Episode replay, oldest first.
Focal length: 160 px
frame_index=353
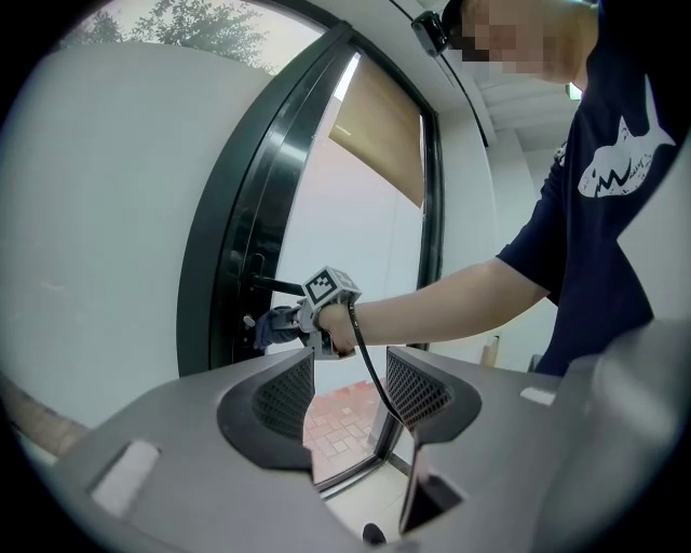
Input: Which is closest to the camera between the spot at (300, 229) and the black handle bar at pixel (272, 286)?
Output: The black handle bar at pixel (272, 286)
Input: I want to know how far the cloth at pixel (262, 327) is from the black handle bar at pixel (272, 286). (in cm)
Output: 11.3 centimeters
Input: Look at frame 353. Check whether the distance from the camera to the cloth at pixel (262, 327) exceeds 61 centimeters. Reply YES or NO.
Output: NO
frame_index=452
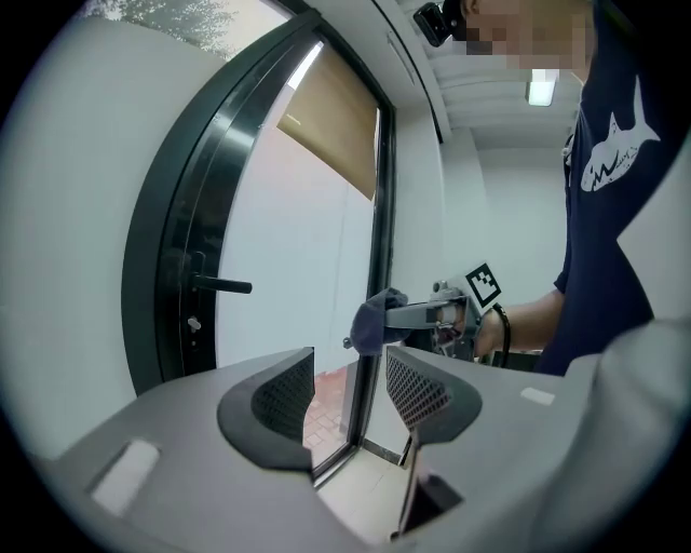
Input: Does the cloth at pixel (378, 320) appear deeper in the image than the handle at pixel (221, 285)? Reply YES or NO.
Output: NO
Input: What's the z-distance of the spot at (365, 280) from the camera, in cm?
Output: 81.7 centimeters
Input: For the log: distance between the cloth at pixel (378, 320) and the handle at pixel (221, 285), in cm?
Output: 28.9 centimeters
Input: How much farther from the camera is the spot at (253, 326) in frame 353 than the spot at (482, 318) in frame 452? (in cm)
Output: 13.4 centimeters
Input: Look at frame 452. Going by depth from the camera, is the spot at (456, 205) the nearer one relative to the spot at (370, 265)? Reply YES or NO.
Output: NO
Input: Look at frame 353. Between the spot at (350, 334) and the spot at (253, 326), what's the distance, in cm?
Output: 22.2 centimeters
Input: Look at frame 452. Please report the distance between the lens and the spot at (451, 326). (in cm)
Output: 20.4 centimeters
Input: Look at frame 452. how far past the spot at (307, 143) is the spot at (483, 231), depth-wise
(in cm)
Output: 54.6 centimeters
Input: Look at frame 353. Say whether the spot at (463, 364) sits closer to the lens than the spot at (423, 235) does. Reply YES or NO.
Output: YES
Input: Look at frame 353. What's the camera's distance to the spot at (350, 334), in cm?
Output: 25.8 centimeters
